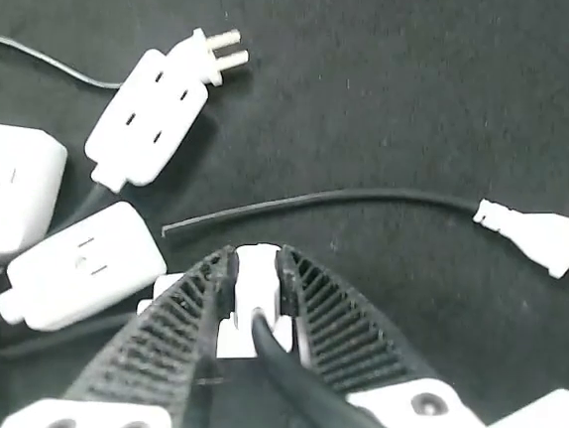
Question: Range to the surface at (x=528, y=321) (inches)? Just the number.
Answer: 6.8

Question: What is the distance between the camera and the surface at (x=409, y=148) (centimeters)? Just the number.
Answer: 19.5

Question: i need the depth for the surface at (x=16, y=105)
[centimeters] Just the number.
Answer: 20.4

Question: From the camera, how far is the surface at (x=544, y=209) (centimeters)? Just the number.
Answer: 18.6

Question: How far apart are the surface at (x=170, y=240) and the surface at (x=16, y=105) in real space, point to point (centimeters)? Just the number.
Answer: 9.8

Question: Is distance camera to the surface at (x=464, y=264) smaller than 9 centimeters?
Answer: no

